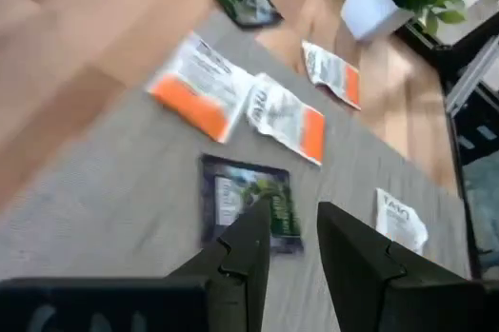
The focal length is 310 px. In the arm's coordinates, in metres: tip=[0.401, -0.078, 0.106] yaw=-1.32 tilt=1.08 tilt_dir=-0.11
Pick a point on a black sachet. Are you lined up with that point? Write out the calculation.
Black sachet: at (241, 191)
Going straight down, the gripper lands at: (197, 280)
Error right in the picture ≈ 0.020 m
Error up in the picture ≈ 0.062 m
Picture right, in the arm's axes = (cos(yaw), sin(yaw)) = (cos(-1.32), sin(-1.32)) = (0.248, -0.969)
Picture up, in the arm's axes = (-sin(yaw), cos(yaw)) = (0.969, 0.248)
Move = error right * picture right + error up * picture up = 0.020 * (0.248, -0.969) + 0.062 * (0.969, 0.248) = (0.065, -0.004) m
Target = tip + move = (0.401, -0.078) + (0.065, -0.004) = (0.466, -0.082) m
Distance to move = sqrt(0.065^2 + (-0.004)^2) = 0.065 m
Lined up (within 0.02 m)? 0.065 >= 0.02, so no
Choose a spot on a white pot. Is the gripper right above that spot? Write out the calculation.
White pot: at (374, 9)
Going straight down, the gripper lands at: (197, 280)
Error right in the picture ≈ 0.160 m
Error up in the picture ≈ 0.347 m
Picture right, in the arm's axes = (cos(yaw), sin(yaw)) = (cos(-1.32), sin(-1.32)) = (0.248, -0.969)
Picture up, in the arm's axes = (-sin(yaw), cos(yaw)) = (0.969, 0.248)
Move = error right * picture right + error up * picture up = 0.160 * (0.248, -0.969) + 0.347 * (0.969, 0.248) = (0.376, -0.069) m
Target = tip + move = (0.401, -0.078) + (0.376, -0.069) = (0.777, -0.147) m
Distance to move = sqrt(0.376^2 + (-0.069)^2) = 0.382 m
Lined up (within 0.02 m)? 0.382 >= 0.02, so no
